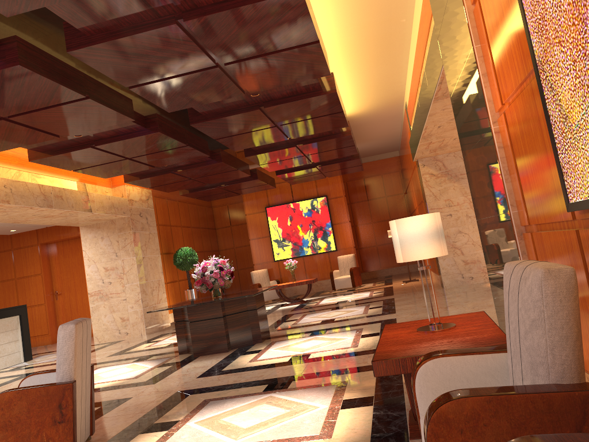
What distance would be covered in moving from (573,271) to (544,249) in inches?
55.3

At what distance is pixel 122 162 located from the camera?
29.2 ft

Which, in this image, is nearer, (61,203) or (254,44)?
(254,44)

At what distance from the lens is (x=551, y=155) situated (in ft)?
8.56

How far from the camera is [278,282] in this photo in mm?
15152

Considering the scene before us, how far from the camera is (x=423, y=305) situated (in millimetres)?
8436

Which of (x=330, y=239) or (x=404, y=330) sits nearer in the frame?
(x=404, y=330)

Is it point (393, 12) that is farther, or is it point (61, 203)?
point (61, 203)

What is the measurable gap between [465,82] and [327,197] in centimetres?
1168

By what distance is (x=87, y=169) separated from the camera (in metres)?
8.95

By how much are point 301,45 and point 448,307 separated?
183 inches

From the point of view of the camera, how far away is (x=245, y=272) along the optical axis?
60.1ft

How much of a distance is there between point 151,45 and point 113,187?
793 centimetres

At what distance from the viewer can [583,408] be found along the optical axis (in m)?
1.61

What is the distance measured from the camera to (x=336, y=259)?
15587mm

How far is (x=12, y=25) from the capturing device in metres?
5.58

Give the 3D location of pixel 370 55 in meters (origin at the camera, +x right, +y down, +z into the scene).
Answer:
(1.25, -2.38, 8.36)

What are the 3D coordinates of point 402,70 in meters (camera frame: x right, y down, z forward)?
(2.00, -2.39, 9.39)

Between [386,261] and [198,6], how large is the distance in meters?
14.2

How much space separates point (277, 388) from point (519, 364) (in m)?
3.08

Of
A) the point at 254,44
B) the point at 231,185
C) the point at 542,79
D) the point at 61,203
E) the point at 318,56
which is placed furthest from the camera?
the point at 231,185

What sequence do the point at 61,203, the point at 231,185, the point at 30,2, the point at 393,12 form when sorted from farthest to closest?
the point at 231,185 > the point at 61,203 > the point at 393,12 > the point at 30,2

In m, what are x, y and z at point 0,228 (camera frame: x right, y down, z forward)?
(-6.65, 0.62, 11.52)
